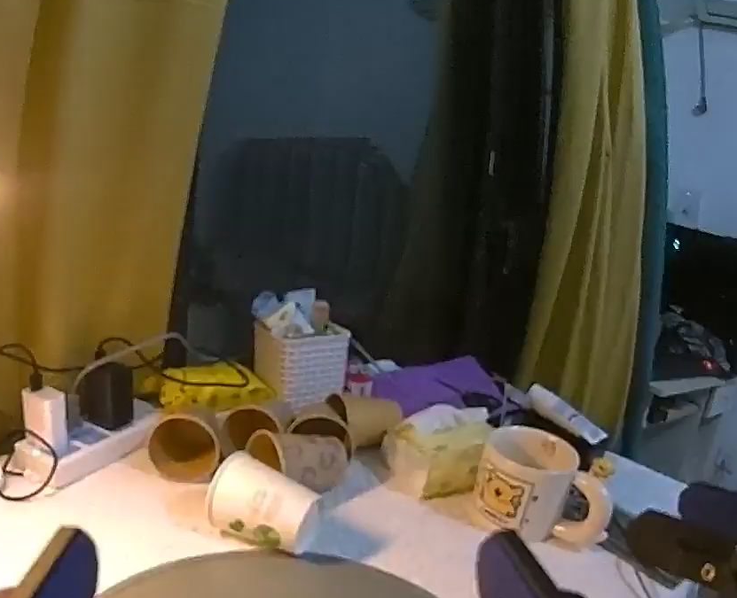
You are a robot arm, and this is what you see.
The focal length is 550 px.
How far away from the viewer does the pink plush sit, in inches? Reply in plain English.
I can't answer that: there isn't a pink plush in the photo.
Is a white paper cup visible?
yes
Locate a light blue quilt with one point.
I can't answer that: there isn't a light blue quilt in the photo.
